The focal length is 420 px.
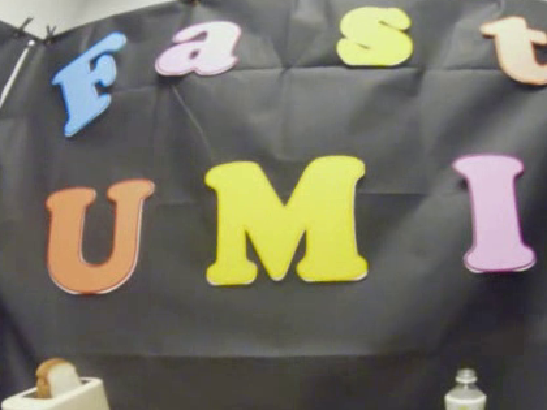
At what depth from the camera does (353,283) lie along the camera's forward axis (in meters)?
0.863

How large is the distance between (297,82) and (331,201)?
361 mm

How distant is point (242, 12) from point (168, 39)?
0.216m

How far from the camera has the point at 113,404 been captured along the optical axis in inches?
33.43

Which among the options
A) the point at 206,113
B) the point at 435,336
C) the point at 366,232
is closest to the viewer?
the point at 435,336

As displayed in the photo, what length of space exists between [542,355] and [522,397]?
122 mm

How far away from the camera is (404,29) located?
101.8 centimetres

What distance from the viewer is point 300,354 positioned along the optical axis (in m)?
0.823

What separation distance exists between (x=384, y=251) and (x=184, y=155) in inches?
20.91

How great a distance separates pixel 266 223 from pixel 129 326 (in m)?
0.411

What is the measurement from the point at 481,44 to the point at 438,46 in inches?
4.87

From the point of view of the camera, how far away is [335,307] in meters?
0.849

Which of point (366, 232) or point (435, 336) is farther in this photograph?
point (366, 232)

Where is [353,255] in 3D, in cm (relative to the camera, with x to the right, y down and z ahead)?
(17.1, 12.4, 88.0)

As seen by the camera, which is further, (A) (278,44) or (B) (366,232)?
(A) (278,44)

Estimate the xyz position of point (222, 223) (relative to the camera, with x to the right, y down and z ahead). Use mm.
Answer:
(-114, 42, 935)

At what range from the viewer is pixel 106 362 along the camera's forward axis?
2.881ft

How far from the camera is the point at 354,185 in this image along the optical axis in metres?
0.924

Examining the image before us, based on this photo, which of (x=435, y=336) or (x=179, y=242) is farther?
(x=179, y=242)

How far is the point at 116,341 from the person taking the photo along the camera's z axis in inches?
34.98

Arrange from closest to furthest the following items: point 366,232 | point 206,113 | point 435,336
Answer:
point 435,336 → point 366,232 → point 206,113

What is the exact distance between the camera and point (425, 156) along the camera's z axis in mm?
926

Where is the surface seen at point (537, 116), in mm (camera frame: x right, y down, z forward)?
(618, -298, 886)
